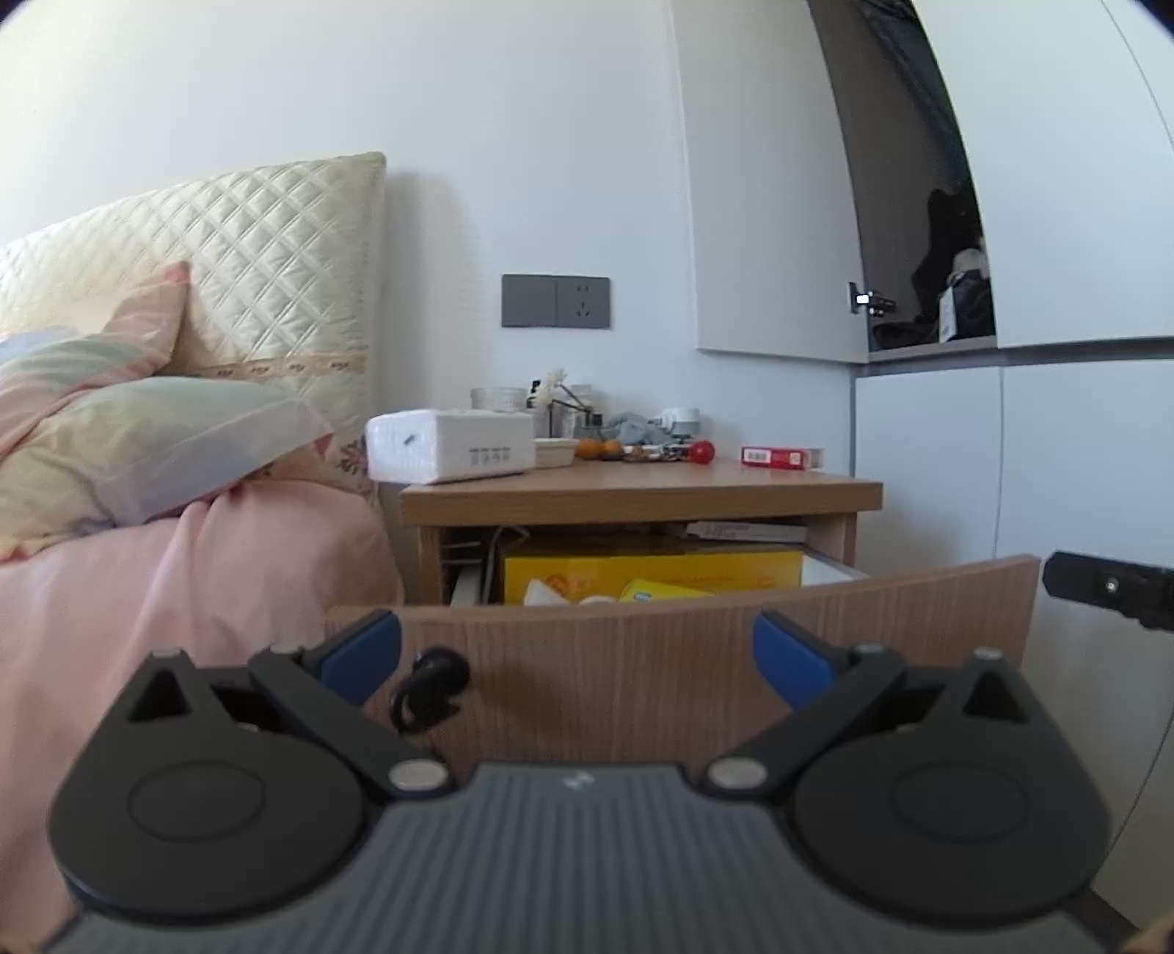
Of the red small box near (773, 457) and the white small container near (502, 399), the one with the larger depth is the white small container.
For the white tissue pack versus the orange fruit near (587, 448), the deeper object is the orange fruit.
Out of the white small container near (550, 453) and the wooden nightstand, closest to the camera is the wooden nightstand.
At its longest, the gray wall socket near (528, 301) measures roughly 16.9cm.
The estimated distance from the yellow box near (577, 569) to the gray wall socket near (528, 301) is 52.6cm.
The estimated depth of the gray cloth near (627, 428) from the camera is 76.6cm.
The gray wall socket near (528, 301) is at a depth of 80.2cm.
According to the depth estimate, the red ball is 64.0cm from the camera.
